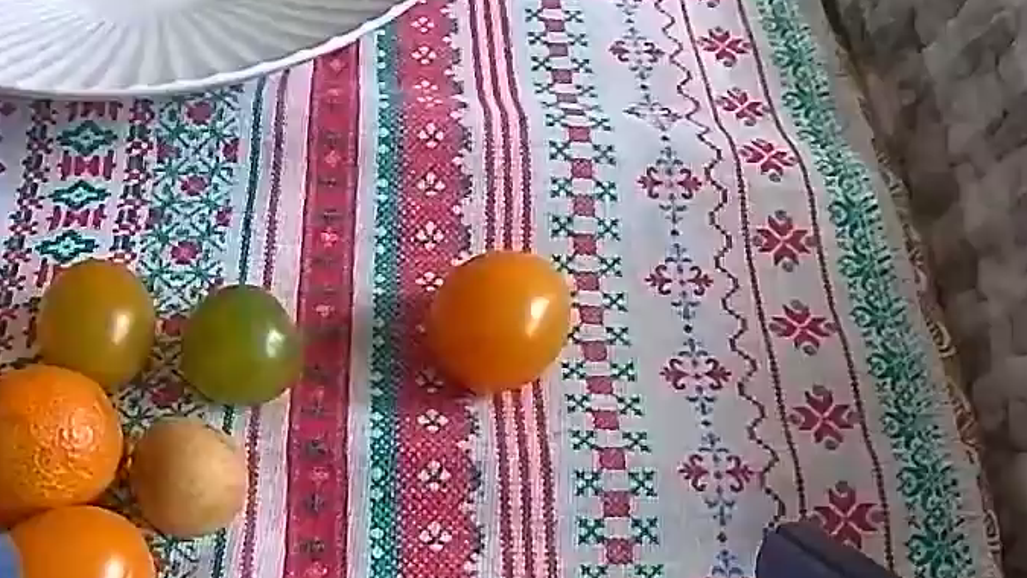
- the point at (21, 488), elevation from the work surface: 0.021 meters
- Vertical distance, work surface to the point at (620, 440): 0.000 meters
